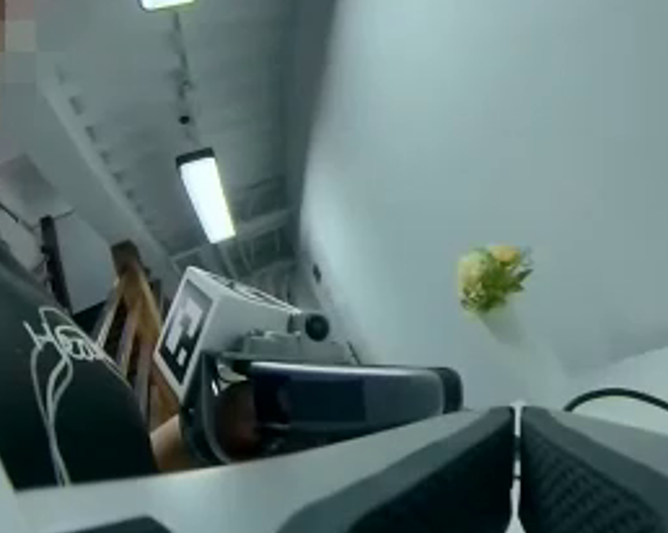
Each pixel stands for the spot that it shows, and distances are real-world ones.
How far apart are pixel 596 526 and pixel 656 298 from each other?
0.702 m

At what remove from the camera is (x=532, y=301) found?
36.19 inches

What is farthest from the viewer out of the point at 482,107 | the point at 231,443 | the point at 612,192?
the point at 482,107

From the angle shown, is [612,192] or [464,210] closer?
[612,192]

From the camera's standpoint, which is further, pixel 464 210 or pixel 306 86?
pixel 306 86

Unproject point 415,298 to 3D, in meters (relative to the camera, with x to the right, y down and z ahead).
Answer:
(0.349, 0.148, 1.736)

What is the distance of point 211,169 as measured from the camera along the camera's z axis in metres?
2.405

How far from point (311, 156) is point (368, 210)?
0.795 metres

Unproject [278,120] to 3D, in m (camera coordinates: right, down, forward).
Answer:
(-0.437, -1.013, 2.823)

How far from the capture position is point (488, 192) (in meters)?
0.916

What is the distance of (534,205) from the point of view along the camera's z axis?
76.7cm

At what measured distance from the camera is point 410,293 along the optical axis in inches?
69.34

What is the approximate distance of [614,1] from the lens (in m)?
0.399

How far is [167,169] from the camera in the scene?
2875 millimetres

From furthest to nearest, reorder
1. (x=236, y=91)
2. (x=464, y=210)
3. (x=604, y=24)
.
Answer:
(x=236, y=91) → (x=464, y=210) → (x=604, y=24)

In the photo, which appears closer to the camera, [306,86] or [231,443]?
[231,443]

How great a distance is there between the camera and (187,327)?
248 millimetres

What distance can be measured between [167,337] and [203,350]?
5.0cm

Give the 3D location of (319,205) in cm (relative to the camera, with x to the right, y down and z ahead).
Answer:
(-10.4, -40.2, 272.1)

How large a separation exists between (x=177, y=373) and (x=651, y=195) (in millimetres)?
654

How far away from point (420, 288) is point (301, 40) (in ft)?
4.501

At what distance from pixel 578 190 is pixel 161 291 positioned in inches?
162.78

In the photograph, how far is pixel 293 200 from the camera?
349.5cm
